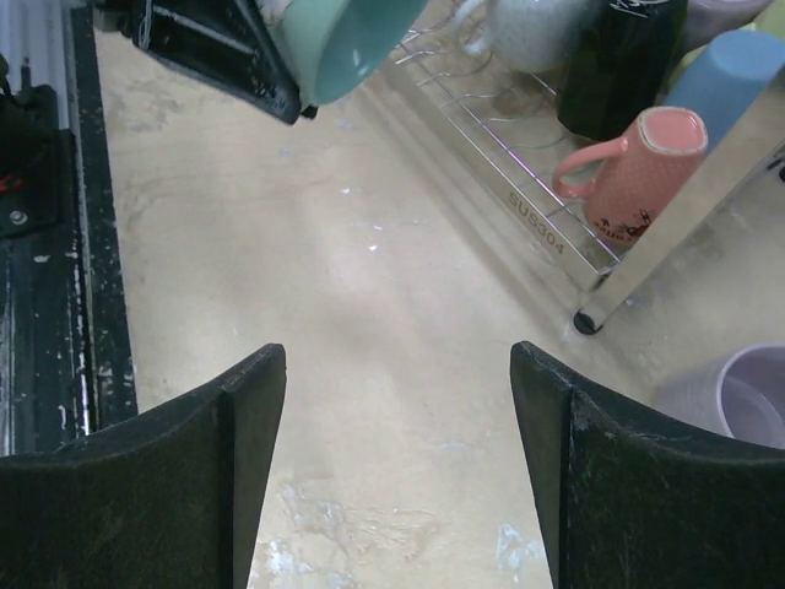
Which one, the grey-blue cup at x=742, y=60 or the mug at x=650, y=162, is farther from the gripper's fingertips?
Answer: The grey-blue cup
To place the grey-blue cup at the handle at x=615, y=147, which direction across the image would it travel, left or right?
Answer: Left
